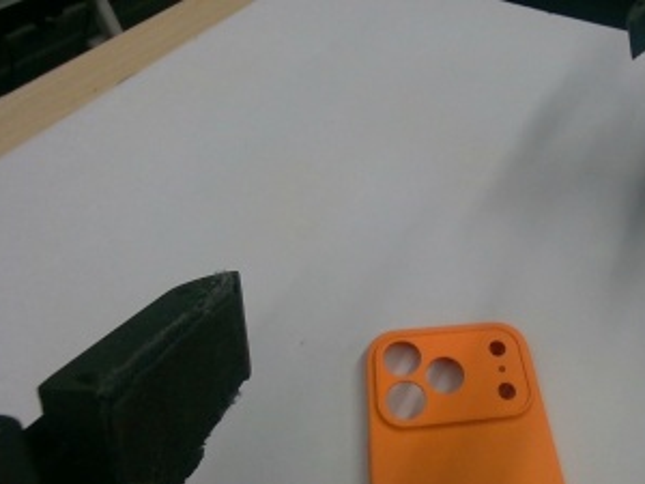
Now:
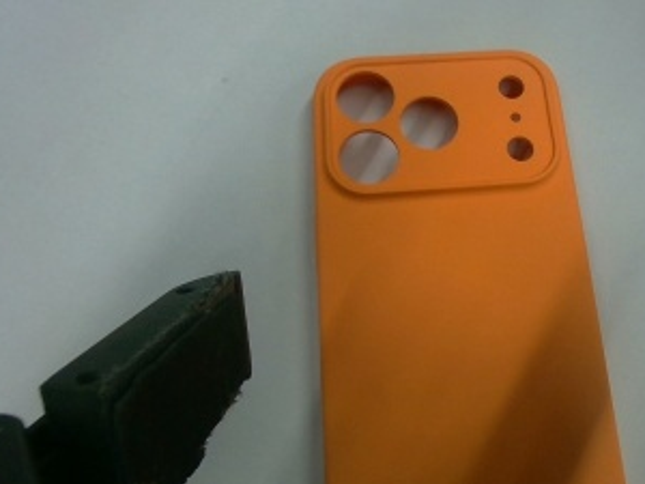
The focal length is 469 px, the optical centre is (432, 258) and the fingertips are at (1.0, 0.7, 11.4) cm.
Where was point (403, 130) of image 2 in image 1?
[428, 380]
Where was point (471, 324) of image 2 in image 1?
out of view
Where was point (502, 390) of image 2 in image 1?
out of view
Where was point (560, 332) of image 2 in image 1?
out of view
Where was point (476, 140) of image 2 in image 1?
[476, 386]
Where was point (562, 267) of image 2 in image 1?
[543, 479]
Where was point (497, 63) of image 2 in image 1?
[487, 332]
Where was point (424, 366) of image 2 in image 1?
out of view
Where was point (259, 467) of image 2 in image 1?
out of view
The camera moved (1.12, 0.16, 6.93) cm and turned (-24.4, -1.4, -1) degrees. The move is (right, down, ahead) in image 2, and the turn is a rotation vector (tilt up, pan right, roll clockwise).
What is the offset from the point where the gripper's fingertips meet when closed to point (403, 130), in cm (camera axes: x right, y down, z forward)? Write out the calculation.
In image 1: (428, 380)
Lens distortion: small
Without the rotation = (428, 380) rotated by (24.4, 1.4, 1) degrees = (439, 177)
Disparity in y = 177 - 130 = 47 px
Pixels from centre = 177 - 258 = -81 px
Depth = (focal length × move down - pixels from centre × move ahead) / disparity = (469 × 0.16 - (-81) × 6.93) / 47 = (75.04 - (-561.33)) / 47 = 636.37 / 47 = 13.5 cm
Right of the camera = (x - centre x) × depth / focal length = (403 - 432) × 13.5 / 469 = -0.8 cm
Down from the camera = (y - centre y) × depth / focal length = (130 - 258) × 13.5 / 469 = -3.7 cm
Offset = (right, down, depth) - fingertips = (-0.8, -3.7, 13.5) - (1.0, 0.7, 11.4) = (-1.8, -4.4, 2.1) cm
Between the fingers? no
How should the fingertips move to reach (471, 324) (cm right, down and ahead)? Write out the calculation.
In image 1: out of view, so can't triangulate
Estimated depth ≈ 12.2 cm
Right of the camera = (x - centre x) × depth / focal length = (471 - 432) × 12.2 / 469 = 1.0 cm
Down from the camera = (y - centre y) × depth / focal length = (324 - 258) × 12.2 / 469 = 1.7 cm
Offset = (right, down, depth) - fingertips = (1.0, 1.7, 12.2) - (1.0, 0.7, 11.4) = (0.0, 1.0, 0.8) cm
Between the fingers? maybe
